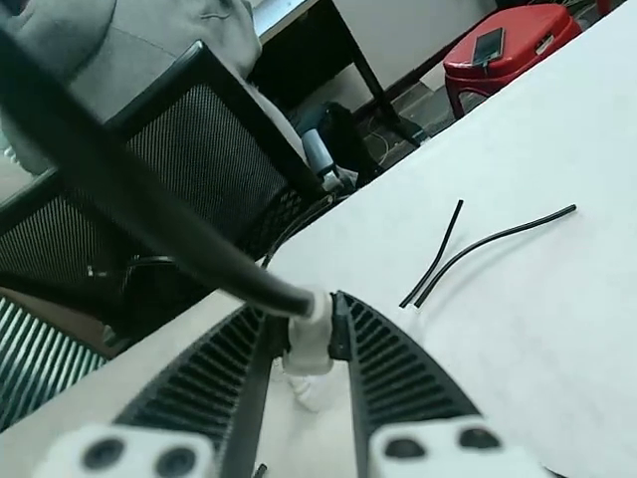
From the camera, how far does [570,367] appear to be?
0.232 metres

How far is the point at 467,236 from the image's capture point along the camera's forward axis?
331 mm

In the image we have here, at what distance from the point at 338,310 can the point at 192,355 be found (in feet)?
0.134

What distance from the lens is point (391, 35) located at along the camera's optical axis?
1.844 m

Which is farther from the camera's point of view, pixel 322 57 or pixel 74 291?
pixel 322 57

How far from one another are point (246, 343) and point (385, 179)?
13.57 inches

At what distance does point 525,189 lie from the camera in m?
0.331

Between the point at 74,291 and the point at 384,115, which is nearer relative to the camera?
the point at 74,291

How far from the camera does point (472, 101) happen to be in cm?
114.1

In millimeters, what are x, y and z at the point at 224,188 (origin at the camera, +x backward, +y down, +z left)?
(-673, -76, 157)

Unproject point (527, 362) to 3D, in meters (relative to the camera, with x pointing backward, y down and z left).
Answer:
(-0.247, 0.068, -0.108)

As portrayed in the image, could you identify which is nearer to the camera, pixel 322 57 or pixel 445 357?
pixel 445 357

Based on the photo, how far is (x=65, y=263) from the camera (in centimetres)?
73.6

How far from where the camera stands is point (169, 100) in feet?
1.821

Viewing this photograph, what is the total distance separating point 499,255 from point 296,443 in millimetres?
183

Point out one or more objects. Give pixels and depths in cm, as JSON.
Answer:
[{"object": "table", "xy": [488, 244], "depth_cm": 31.5}, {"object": "red stool", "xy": [508, 50], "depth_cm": 100.7}]

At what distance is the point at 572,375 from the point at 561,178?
0.149m

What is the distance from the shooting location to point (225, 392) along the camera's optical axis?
0.301 feet
